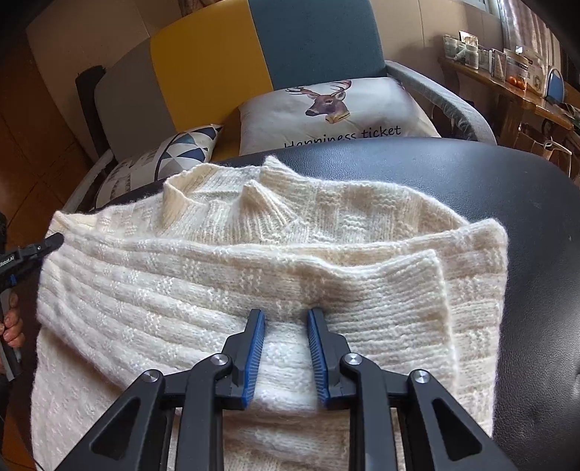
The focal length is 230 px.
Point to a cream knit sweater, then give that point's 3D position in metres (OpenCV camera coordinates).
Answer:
(277, 262), at (-0.007, 0.015, 0.125)

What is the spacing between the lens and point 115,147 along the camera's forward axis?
2.378 ft

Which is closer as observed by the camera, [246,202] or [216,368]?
[216,368]

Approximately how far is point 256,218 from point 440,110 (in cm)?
51.7

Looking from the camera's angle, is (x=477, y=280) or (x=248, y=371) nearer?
(x=248, y=371)

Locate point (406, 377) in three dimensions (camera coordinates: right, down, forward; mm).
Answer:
(43, 51, 65)

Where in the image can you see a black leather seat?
[534, 225]

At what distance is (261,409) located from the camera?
0.079 m

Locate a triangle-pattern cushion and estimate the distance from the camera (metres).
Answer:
(172, 158), 0.555 metres

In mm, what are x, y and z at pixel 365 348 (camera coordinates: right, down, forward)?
(36, 53, 96)

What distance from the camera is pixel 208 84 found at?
1.988 ft

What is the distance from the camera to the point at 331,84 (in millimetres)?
530

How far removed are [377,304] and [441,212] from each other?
0.266 feet

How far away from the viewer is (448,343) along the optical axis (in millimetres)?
78

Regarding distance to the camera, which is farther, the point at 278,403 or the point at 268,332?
the point at 268,332

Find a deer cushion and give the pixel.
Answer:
(336,110)

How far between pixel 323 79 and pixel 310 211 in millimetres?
654

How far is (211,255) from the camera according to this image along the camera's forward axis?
13.9 centimetres

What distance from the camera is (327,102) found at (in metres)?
0.494

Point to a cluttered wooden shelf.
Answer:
(508,80)

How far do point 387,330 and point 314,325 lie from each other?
36mm

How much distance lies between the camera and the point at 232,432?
0.077 metres
